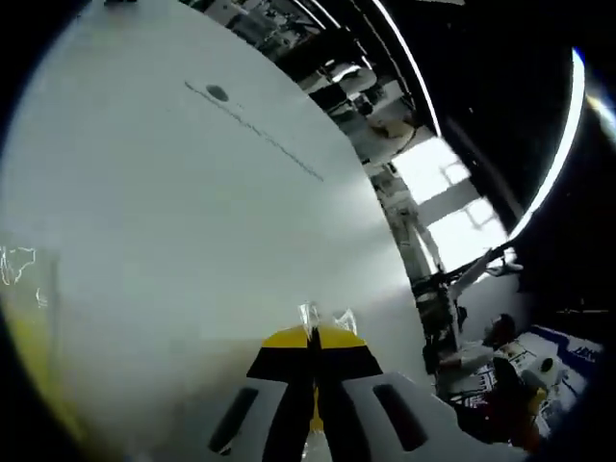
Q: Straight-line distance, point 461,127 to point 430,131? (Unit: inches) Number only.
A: 59.0
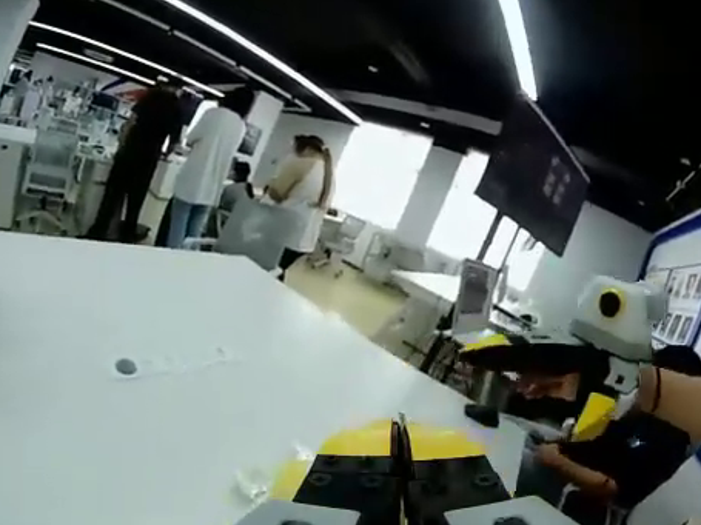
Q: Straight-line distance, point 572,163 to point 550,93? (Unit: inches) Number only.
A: 86.9
